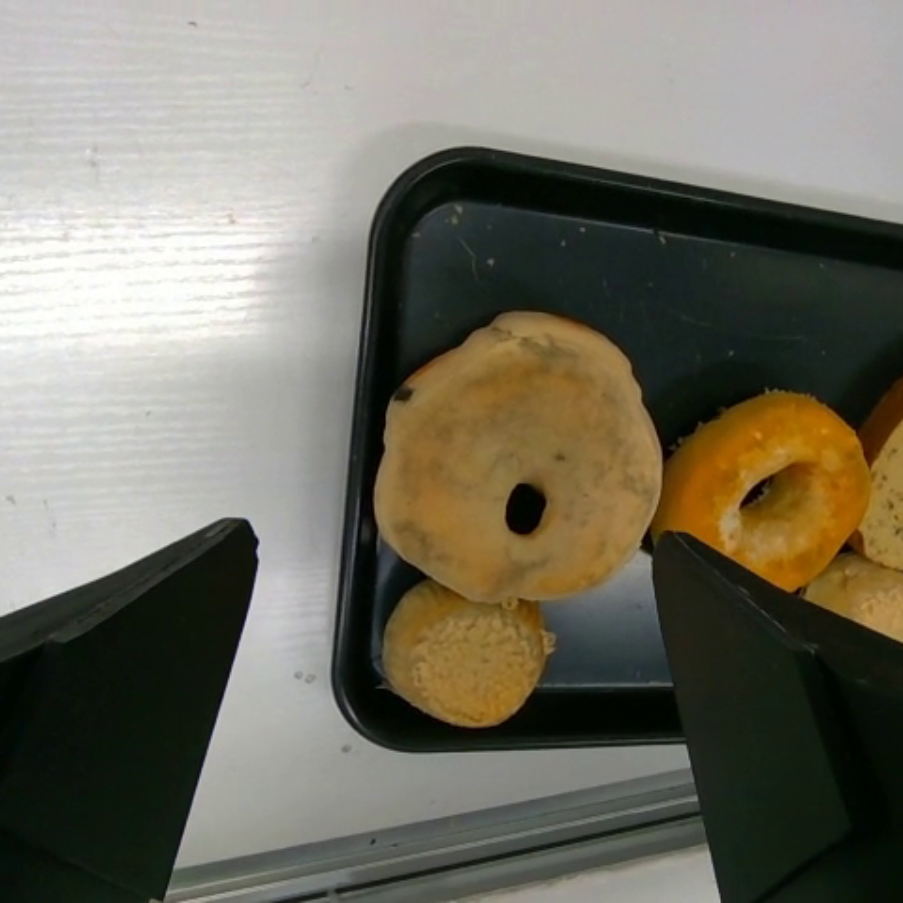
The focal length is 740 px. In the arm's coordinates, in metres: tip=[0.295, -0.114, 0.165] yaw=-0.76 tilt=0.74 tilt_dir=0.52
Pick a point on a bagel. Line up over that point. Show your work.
Bagel: at (520, 475)
Where the gripper would land: (380, 444)
Error right in the picture ≈ 0.049 m
Error up in the picture ≈ -0.011 m
Picture right, in the arm's axes = (cos(yaw), sin(yaw)) = (cos(-0.76), sin(-0.76)) = (0.725, -0.689)
Picture up, in the arm's axes = (-sin(yaw), cos(yaw)) = (0.689, 0.725)
Move = error right * picture right + error up * picture up = 0.049 * (0.725, -0.689) + (-0.011) * (0.689, 0.725) = (0.028, -0.042) m
Target = tip + move = (0.295, -0.114) + (0.028, -0.042) = (0.323, -0.156) m
Distance to move = sqrt(0.028^2 + (-0.042)^2) = 0.050 m
Already lined up (within 0.02 m)? 0.050 >= 0.02, so no
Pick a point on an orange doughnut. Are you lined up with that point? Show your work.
Orange doughnut: at (783, 437)
Where the gripper would land: (380, 444)
Error right in the picture ≈ 0.164 m
Error up in the picture ≈ -0.003 m
Picture right, in the arm's axes = (cos(yaw), sin(yaw)) = (cos(-0.76), sin(-0.76)) = (0.725, -0.689)
Picture up, in the arm's axes = (-sin(yaw), cos(yaw)) = (0.689, 0.725)
Move = error right * picture right + error up * picture up = 0.164 * (0.725, -0.689) + (-0.003) * (0.689, 0.725) = (0.117, -0.115) m
Target = tip + move = (0.295, -0.114) + (0.117, -0.115) = (0.412, -0.229) m
Distance to move = sqrt(0.117^2 + (-0.115)^2) = 0.164 m
Lined up (within 0.02 m)? 0.164 >= 0.02, so no
